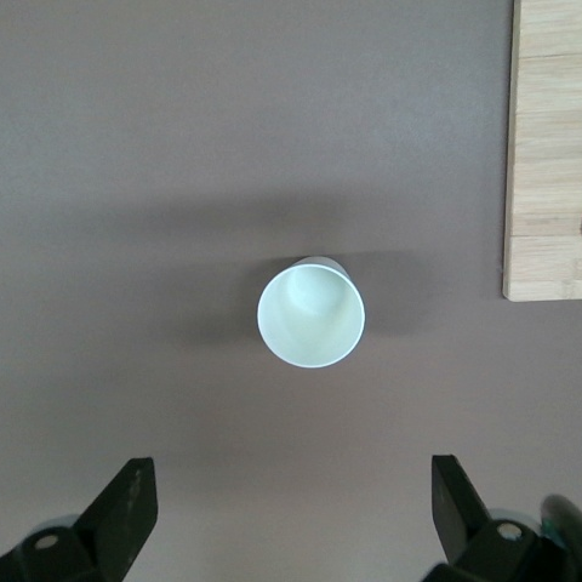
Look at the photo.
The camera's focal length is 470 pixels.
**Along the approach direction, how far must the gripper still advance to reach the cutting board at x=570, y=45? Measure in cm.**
Something like 19.7 centimetres.

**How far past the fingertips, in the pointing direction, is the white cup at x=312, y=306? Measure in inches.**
9.9 inches forward.

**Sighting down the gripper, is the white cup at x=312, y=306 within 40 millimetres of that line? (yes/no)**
Yes

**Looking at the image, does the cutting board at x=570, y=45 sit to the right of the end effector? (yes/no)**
Yes

